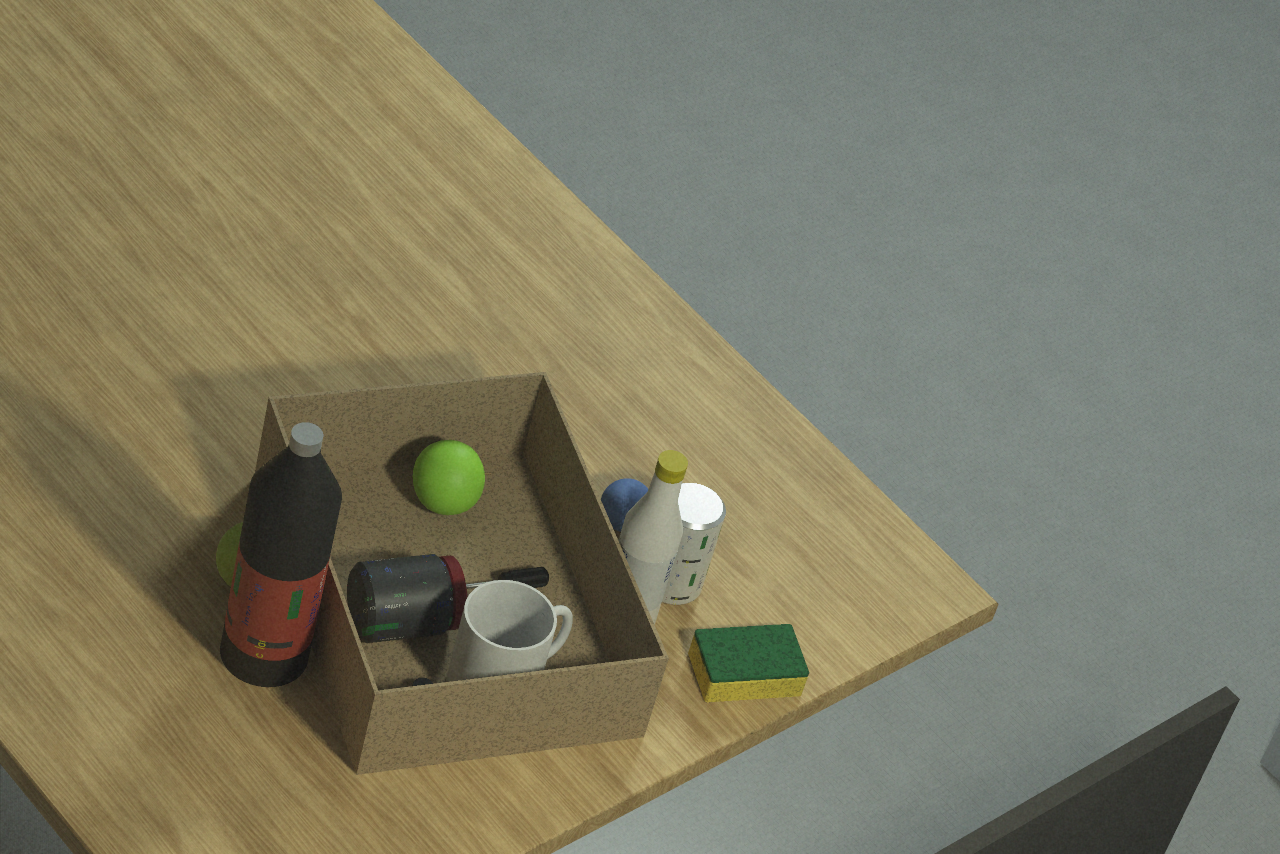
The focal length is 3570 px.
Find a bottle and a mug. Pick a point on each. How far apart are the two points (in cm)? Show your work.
Bottle: at (655, 530), depth: about 354.8 cm
Mug: at (506, 631), depth: about 356.1 cm
Offset across the image: about 18.0 cm
Depth offset = 356.1 - 354.8 = 1.3 cm
Distance = sqrt(offset across the image^2 + depth offset^2) = sqrt(18.0^2 + 1.3^2) = 18.0 cm
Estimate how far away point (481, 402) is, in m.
3.727
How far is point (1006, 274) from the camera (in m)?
5.422
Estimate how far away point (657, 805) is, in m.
4.535
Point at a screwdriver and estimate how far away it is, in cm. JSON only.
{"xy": [522, 576], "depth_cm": 365.0}
